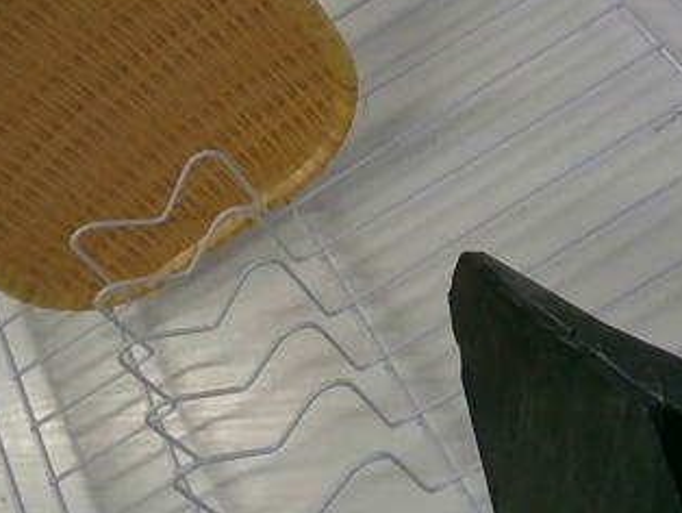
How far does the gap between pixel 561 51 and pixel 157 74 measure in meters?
0.218

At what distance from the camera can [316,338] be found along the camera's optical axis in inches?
16.92

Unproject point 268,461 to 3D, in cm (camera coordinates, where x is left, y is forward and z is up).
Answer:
(3.6, 41.7, -9.7)

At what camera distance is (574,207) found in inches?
16.65

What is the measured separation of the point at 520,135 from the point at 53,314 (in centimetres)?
26.5

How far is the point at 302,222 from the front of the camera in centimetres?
44.5

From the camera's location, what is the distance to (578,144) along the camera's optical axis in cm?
43.1

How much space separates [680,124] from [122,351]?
296 millimetres

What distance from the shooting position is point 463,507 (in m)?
0.396

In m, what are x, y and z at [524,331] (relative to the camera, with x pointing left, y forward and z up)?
(-0.023, 0.116, -0.009)

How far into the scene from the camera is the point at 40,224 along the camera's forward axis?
37.2 cm

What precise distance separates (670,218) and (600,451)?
344 mm

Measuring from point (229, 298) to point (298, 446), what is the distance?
0.267 feet

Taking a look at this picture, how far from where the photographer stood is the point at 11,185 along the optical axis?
13.84 inches

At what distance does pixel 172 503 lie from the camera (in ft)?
1.380

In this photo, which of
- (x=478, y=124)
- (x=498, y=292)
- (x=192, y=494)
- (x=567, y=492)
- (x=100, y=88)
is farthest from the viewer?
(x=478, y=124)

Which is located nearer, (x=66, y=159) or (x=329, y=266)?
(x=66, y=159)

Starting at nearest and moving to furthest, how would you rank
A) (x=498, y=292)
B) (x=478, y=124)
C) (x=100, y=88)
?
(x=498, y=292), (x=100, y=88), (x=478, y=124)

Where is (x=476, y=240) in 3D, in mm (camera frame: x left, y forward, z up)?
(-65, 428, 9)

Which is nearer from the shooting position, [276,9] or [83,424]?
[276,9]

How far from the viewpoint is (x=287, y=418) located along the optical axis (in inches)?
16.59

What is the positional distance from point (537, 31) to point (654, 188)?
0.102 metres

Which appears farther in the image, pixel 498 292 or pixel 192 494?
pixel 192 494
